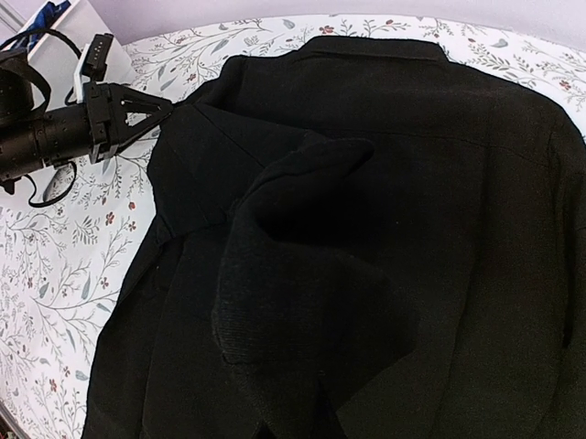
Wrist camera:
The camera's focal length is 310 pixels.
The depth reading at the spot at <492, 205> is 0.219 metres.
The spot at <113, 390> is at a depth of 0.260 metres.
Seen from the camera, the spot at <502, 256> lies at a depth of 0.203 metres.
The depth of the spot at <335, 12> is 0.357 metres.
